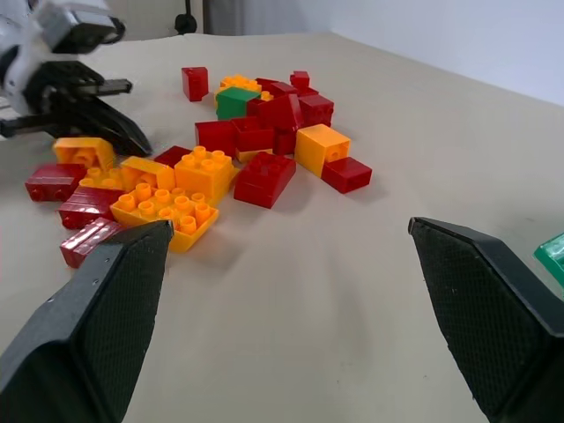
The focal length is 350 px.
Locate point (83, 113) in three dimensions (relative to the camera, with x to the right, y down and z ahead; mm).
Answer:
(-157, -79, 280)

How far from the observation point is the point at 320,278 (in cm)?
20.5

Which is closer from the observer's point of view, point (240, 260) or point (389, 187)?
point (240, 260)

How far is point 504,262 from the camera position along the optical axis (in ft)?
0.229

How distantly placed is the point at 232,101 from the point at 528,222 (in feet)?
0.913

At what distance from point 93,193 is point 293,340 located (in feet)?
0.527

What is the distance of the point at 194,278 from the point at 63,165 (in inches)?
5.64

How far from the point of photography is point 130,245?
2.97 inches

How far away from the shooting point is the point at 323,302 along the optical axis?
19.1 centimetres

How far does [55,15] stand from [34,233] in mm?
154

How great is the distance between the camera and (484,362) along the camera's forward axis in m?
0.069

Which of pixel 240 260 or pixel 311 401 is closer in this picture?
pixel 311 401

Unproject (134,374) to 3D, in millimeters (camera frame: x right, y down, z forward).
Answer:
(-30, 35, 73)

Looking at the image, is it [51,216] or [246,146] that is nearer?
[51,216]

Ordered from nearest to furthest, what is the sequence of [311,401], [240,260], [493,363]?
1. [493,363]
2. [311,401]
3. [240,260]

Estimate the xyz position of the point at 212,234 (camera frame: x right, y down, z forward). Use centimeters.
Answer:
(-4.2, 1.6, 22.9)

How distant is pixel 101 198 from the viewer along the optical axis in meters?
0.226

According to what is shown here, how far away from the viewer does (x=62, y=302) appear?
61mm

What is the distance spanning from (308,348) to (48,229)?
7.03 inches

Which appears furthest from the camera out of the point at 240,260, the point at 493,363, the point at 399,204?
the point at 399,204

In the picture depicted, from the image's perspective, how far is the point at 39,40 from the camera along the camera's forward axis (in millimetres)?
256

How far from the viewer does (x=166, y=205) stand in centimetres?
22.1

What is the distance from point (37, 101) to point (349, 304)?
0.283m
